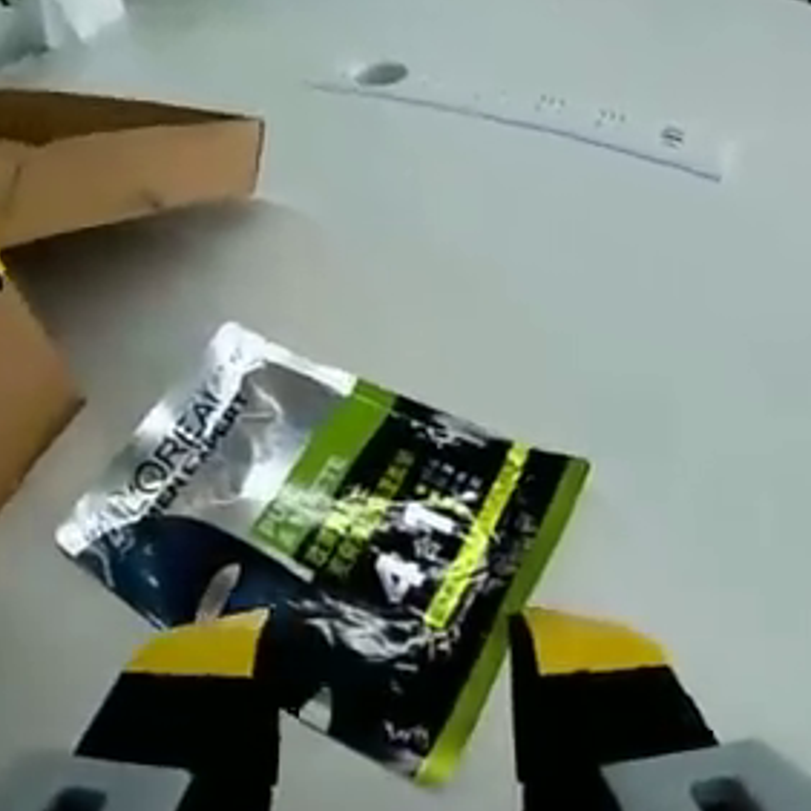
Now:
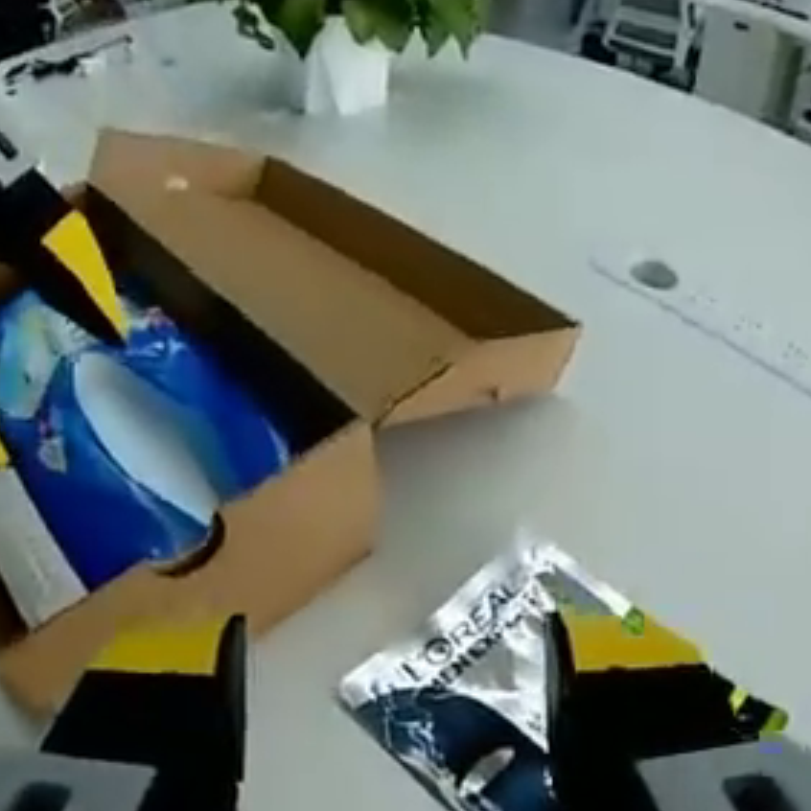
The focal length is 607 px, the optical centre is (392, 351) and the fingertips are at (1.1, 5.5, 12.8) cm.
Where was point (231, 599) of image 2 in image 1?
out of view
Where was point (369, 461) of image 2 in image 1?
[27, 314]
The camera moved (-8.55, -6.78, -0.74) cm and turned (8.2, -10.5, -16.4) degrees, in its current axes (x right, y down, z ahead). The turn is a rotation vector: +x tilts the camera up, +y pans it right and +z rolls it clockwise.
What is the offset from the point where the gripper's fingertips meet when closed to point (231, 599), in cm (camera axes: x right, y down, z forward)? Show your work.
Match in image 1: out of view, so can't triangulate
Estimated depth ~ 20.3 cm
Right of the camera ~ -5.9 cm
Down from the camera ~ 9.1 cm
From the fingertips = (right, down, depth) - fingertips = (-5.9, 9.1, 20.3) - (1.1, 5.5, 12.8) = (-7.0, 3.6, 7.5) cm
If I closed now, would that point be between the fingertips? no
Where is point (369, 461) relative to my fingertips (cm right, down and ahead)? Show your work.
Match in image 1: (27, 314)
Lens distortion: too large to triangulate
Estimated depth ~ 22.3 cm
Right of the camera = (x - centre x) * depth / focal length = (369 - 392) * 22.3 / 607 = -0.8 cm
Down from the camera = (y - centre y) * depth / focal length = (461 - 351) * 22.3 / 607 = 4.0 cm
From the fingertips = (right, down, depth) - fingertips = (-0.8, 4.0, 22.3) - (1.1, 5.5, 12.8) = (-1.9, -1.5, 9.5) cm
If I closed now, would that point be between the fingertips? no
